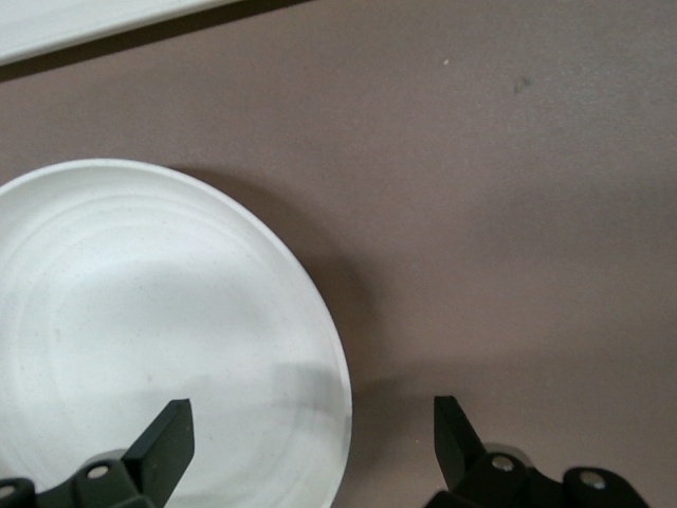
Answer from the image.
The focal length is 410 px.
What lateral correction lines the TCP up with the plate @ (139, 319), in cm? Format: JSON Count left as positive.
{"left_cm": 8.2}
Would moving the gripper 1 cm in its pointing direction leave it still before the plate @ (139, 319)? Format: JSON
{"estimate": true}
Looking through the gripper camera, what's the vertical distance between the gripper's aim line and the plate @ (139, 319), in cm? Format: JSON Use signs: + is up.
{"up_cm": 2.8}
